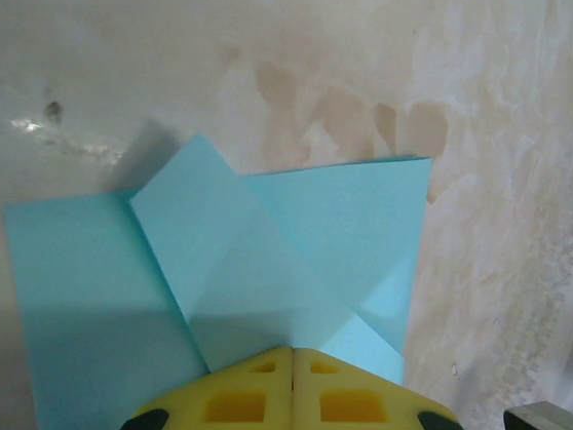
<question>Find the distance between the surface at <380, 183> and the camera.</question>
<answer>10.1 centimetres</answer>
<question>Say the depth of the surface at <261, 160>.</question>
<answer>7.4 centimetres</answer>
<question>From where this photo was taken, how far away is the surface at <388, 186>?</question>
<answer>10.3 centimetres</answer>
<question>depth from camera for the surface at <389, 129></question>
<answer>10.0 centimetres</answer>
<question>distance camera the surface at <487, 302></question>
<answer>19.8 centimetres</answer>
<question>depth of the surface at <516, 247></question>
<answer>21.1 centimetres</answer>
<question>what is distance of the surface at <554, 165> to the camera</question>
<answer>22.2 centimetres</answer>
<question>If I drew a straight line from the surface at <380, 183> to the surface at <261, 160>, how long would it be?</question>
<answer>3.9 centimetres</answer>
